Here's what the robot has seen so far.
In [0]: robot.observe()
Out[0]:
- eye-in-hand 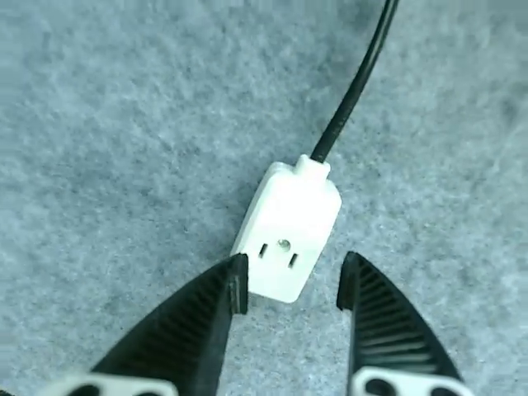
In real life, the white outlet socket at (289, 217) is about 56 mm long.
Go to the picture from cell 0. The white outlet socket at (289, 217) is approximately 31 mm in width.
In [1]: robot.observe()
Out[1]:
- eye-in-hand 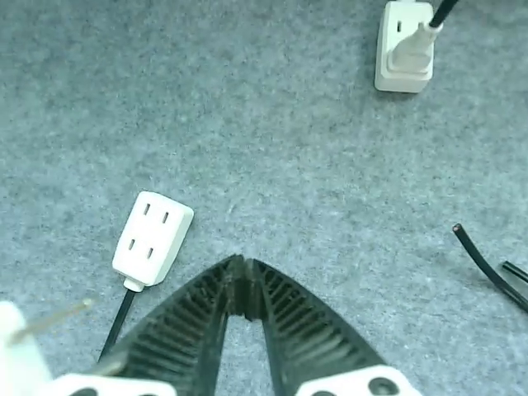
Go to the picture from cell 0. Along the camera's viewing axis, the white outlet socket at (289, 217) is 131 mm out.
